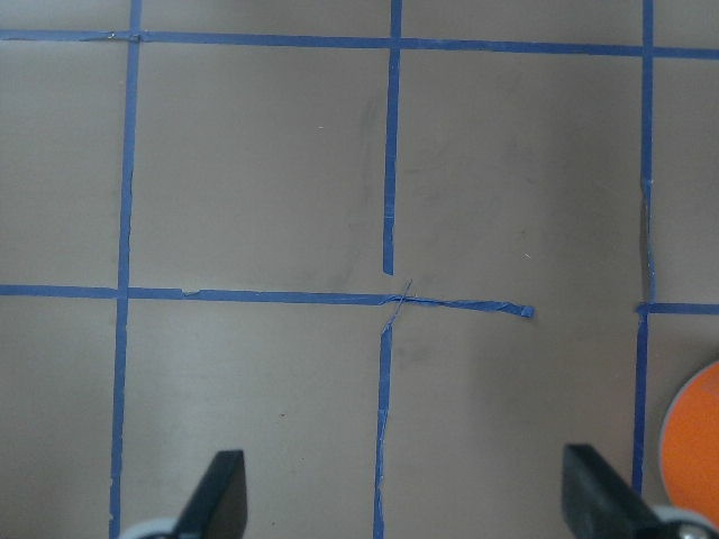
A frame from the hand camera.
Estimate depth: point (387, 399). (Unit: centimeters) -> 48.5
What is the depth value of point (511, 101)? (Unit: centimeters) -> 48.6
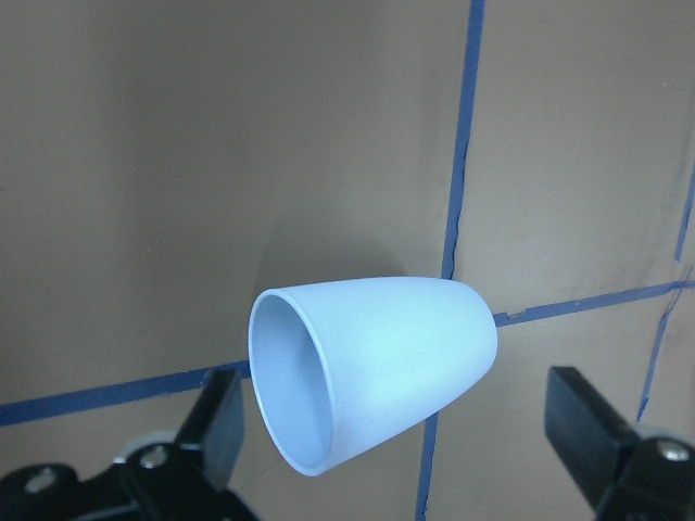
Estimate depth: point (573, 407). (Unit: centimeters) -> 12.5
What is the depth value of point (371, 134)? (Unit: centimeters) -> 25.9
